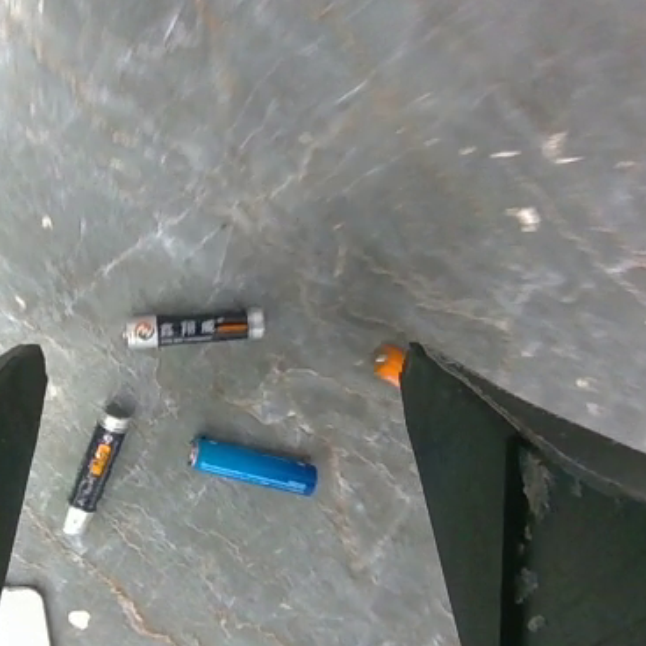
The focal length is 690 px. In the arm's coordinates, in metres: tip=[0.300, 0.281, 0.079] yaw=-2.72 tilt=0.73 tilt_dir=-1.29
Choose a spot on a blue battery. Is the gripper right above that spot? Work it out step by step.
Blue battery: at (211, 457)
Going straight down, the gripper lands at: (191, 296)
Gap right in the image ≈ 0.005 m
Gap up in the image ≈ -0.050 m
Image right, in the arm's axes = (cos(yaw), sin(yaw)) = (cos(-2.72), sin(-2.72)) = (-0.912, -0.409)
Image up, in the arm's axes = (-sin(yaw), cos(yaw)) = (0.409, -0.912)
Move = gap right * image right + gap up * image up = 0.005 * (-0.912, -0.409) + (-0.050) * (0.409, -0.912) = (-0.025, 0.044) m
Target = tip + move = (0.300, 0.281) + (-0.025, 0.044) = (0.275, 0.325) m
Distance to move = sqrt((-0.025)^2 + 0.044^2) = 0.051 m
Lined up (within 0.02 m)? 0.051 >= 0.02, so no
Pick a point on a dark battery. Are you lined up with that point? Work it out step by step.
Dark battery: at (150, 330)
Going straight down, the gripper lands at: (191, 296)
Gap right in the image ≈ -0.013 m
Gap up in the image ≈ -0.010 m
Image right, in the arm's axes = (cos(yaw), sin(yaw)) = (cos(-2.72), sin(-2.72)) = (-0.912, -0.409)
Image up, in the arm's axes = (-sin(yaw), cos(yaw)) = (0.409, -0.912)
Move = gap right * image right + gap up * image up = -0.013 * (-0.912, -0.409) + (-0.010) * (0.409, -0.912) = (0.008, 0.014) m
Target = tip + move = (0.300, 0.281) + (0.008, 0.014) = (0.308, 0.295) m
Distance to move = sqrt(0.008^2 + 0.014^2) = 0.016 m
Lined up (within 0.02 m)? 0.016 < 0.02, so yes
